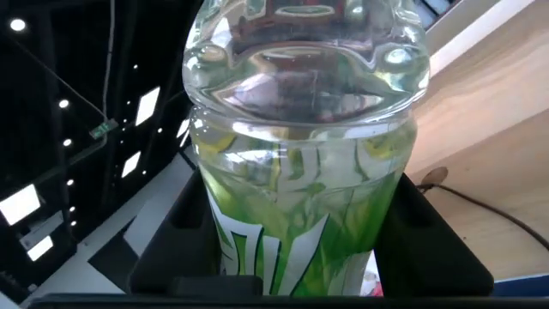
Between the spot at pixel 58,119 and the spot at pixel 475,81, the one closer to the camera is the spot at pixel 475,81.
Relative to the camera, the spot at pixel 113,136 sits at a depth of 3.52 m.
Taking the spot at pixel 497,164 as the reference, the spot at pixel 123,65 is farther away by 2.57 m.
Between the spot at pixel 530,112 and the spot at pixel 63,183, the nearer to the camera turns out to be the spot at pixel 530,112.
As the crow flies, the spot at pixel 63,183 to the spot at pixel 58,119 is 0.97 m.
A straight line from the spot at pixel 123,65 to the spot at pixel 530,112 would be 3.34 m long.
